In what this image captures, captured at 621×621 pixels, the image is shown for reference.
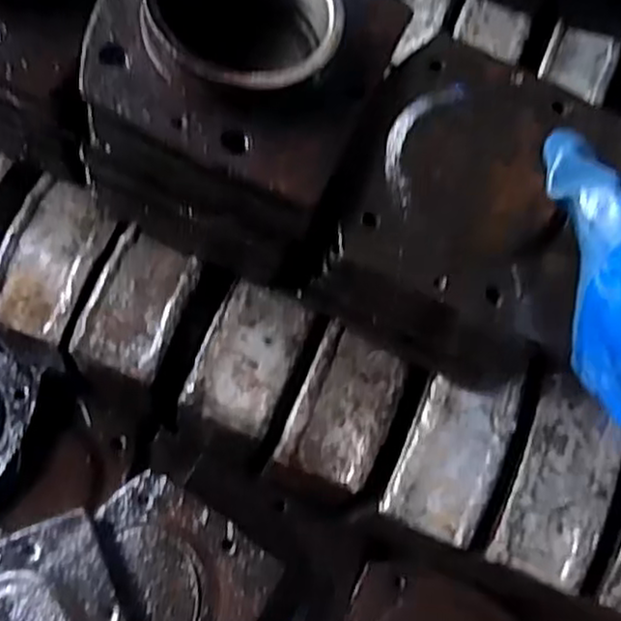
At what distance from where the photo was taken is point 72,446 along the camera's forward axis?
56.5 cm

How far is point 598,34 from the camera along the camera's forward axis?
602mm

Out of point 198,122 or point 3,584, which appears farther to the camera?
point 3,584

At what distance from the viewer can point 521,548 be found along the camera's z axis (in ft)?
1.465

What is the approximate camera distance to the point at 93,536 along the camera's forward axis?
0.504 metres

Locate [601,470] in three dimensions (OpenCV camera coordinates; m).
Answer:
(0.183, 0.102, 0.457)

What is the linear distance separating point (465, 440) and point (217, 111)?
252 millimetres

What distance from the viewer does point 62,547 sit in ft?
1.644

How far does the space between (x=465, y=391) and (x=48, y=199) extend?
30.8 cm

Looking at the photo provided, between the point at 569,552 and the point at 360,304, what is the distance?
201 millimetres

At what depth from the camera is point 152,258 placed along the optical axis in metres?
0.469

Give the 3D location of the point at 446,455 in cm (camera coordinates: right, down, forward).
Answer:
(8.6, 9.2, 45.3)

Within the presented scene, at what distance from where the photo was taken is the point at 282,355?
46.1cm

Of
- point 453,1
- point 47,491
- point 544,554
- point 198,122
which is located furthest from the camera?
point 453,1

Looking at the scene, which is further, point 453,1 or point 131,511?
point 453,1

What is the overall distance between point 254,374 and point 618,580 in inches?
10.31

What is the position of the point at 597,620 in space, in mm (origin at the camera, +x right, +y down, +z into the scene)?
(235, 255, 588)

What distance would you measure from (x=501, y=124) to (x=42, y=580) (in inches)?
17.02

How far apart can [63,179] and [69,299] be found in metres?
0.088

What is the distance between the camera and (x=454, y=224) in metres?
0.382

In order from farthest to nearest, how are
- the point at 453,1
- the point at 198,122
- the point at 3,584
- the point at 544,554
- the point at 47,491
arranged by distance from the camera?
the point at 453,1, the point at 47,491, the point at 3,584, the point at 544,554, the point at 198,122

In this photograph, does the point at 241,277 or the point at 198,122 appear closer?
the point at 198,122

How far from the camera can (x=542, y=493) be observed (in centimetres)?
44.5
